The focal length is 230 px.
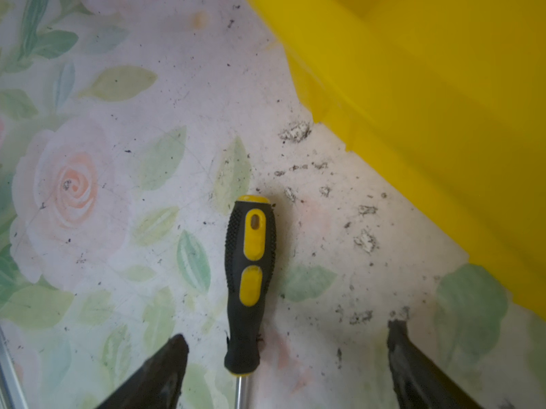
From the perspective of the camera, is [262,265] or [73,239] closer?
[262,265]

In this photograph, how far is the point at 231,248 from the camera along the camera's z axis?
0.115m

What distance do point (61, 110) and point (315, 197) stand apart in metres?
0.200

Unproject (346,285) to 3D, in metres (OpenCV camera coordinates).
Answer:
(0.038, 0.040, 0.116)

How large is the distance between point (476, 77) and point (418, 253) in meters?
0.086

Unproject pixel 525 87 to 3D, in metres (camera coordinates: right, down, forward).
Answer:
(0.119, -0.052, 0.102)

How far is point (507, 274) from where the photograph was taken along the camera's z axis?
88 millimetres

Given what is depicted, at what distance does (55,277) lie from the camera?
6.64 inches

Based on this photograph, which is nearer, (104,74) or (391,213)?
(391,213)

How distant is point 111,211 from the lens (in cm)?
16.2

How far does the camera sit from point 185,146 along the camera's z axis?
0.498ft

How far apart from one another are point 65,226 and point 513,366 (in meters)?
0.270

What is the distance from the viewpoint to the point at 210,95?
15.1 cm

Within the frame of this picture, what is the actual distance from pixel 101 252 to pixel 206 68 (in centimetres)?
13.4

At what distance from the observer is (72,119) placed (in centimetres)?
18.1

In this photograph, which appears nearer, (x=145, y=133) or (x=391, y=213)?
(x=391, y=213)

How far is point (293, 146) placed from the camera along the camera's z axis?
0.433ft

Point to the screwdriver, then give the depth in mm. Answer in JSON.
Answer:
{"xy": [249, 269], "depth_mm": 111}
